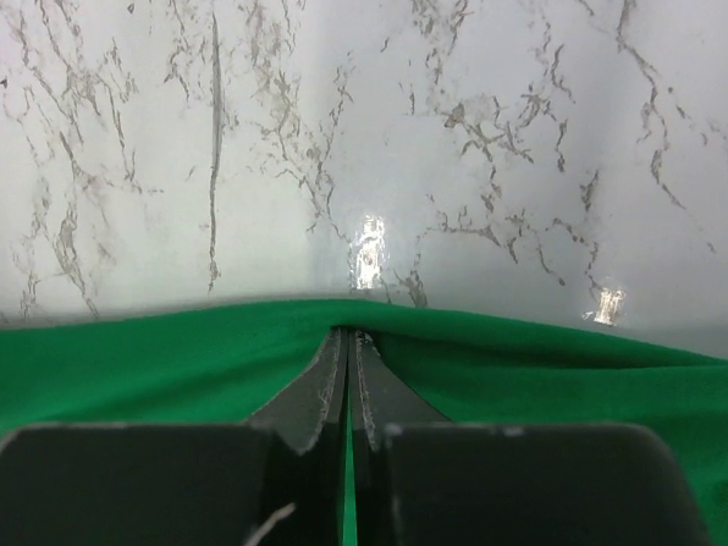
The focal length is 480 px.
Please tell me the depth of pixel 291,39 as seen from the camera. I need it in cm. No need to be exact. Maybe 14 centimeters.
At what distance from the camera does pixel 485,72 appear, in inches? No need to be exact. It's roughly 5 inches from the lens.
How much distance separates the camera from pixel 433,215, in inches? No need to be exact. Roughly 5 inches.
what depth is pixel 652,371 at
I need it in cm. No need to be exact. The depth is 12 centimeters.
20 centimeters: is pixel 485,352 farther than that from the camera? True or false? false
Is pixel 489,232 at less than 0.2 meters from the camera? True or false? true
